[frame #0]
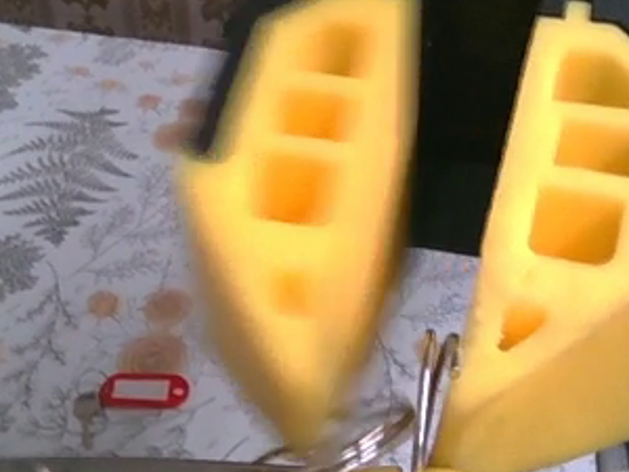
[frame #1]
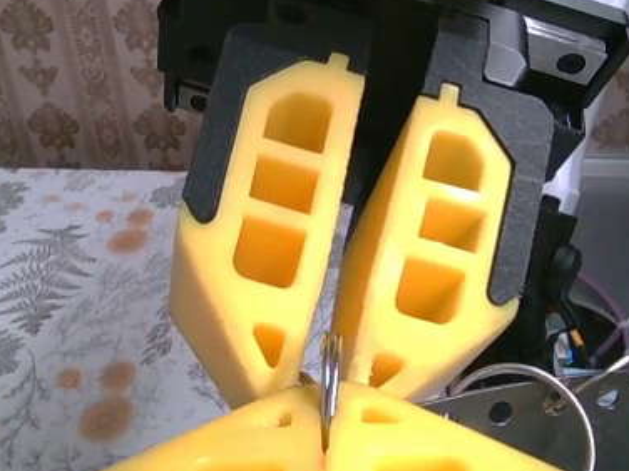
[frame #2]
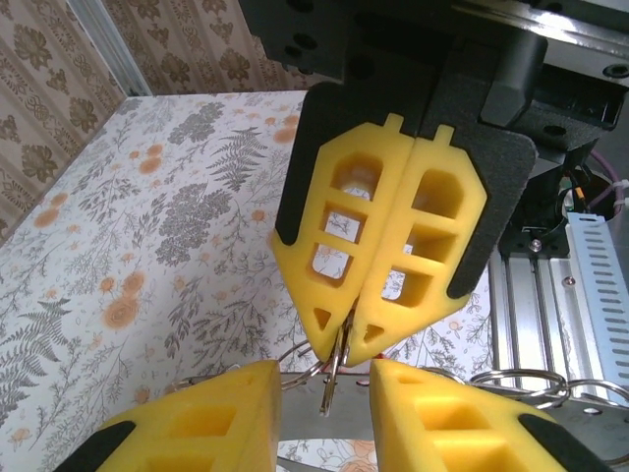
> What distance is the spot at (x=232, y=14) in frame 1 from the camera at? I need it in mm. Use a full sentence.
The estimated depth of the spot at (x=232, y=14) in frame 1 from the camera is 135 mm.
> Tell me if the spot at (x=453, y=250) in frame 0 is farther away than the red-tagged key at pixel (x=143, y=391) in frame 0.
no
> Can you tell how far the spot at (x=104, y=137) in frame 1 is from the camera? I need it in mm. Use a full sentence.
Measured from the camera, the spot at (x=104, y=137) in frame 1 is 832 mm away.
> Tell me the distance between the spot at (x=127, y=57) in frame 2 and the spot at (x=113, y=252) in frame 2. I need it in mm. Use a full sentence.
The direct distance between the spot at (x=127, y=57) in frame 2 and the spot at (x=113, y=252) in frame 2 works out to 503 mm.
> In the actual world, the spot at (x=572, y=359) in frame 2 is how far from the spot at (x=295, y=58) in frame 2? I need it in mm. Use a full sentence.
From the spot at (x=572, y=359) in frame 2 to the spot at (x=295, y=58) in frame 2 it is 388 mm.
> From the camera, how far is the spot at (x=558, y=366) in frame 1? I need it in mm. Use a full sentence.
From where the picture was taken, the spot at (x=558, y=366) in frame 1 is about 516 mm away.
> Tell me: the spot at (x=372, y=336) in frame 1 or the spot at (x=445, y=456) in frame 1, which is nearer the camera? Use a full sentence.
The spot at (x=372, y=336) in frame 1 and the spot at (x=445, y=456) in frame 1 differ in depth, and the closer of them is the spot at (x=445, y=456) in frame 1.
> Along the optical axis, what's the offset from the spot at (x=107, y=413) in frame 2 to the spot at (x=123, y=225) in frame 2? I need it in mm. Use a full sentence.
The spot at (x=123, y=225) in frame 2 sits deeper in the scene than the spot at (x=107, y=413) in frame 2, by 173 mm.
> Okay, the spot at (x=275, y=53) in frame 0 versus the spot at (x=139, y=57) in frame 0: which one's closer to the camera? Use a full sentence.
Depth-wise, of the spot at (x=275, y=53) in frame 0 and the spot at (x=139, y=57) in frame 0, the nearer is the spot at (x=275, y=53) in frame 0.
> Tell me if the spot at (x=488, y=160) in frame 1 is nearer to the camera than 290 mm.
yes
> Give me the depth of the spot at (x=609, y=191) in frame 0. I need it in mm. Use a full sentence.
The distance from the camera to the spot at (x=609, y=191) in frame 0 is 96 mm.
